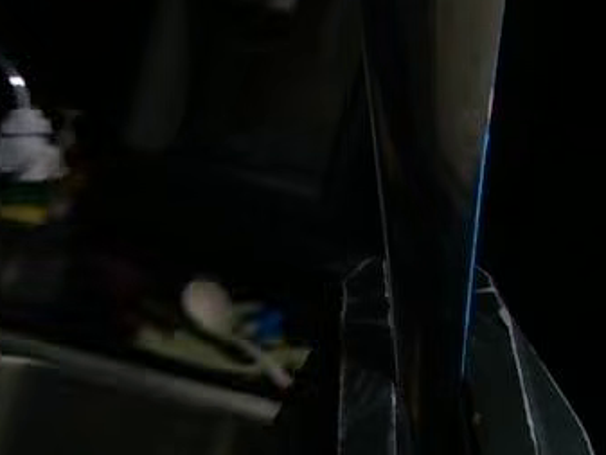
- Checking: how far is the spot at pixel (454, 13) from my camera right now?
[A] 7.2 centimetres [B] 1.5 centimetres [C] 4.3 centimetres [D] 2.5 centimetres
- A
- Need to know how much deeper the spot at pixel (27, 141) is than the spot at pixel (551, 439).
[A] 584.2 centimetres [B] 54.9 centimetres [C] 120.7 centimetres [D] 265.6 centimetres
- B
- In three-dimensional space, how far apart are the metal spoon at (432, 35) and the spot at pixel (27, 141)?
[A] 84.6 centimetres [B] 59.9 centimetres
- B
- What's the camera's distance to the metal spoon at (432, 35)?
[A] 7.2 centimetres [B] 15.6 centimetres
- A
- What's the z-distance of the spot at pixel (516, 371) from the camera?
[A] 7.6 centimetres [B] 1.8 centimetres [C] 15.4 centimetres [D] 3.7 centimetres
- A
